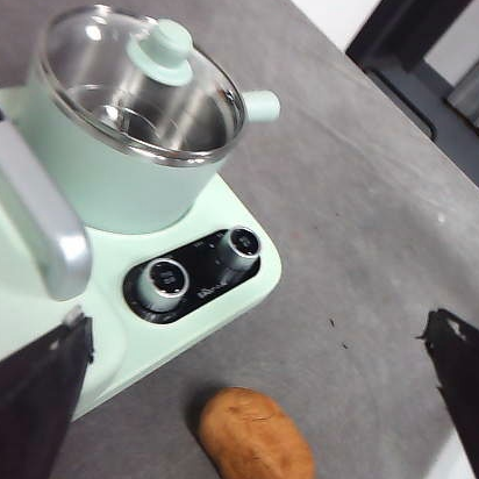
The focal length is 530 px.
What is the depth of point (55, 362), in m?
0.104
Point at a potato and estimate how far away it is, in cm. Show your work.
Pixel: (255, 434)
Opposite edges: (198, 433), (301, 433)
Span in pixels = 301 - 198 = 103 px
Real span ≈ 7.5 cm
Distance = focal length * real span / span in pixels = 530 * 7.5 / 103 = 38.6 cm
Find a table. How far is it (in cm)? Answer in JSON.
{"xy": [369, 214], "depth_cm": 69.6}
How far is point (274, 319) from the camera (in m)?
0.501
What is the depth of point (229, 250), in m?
0.426
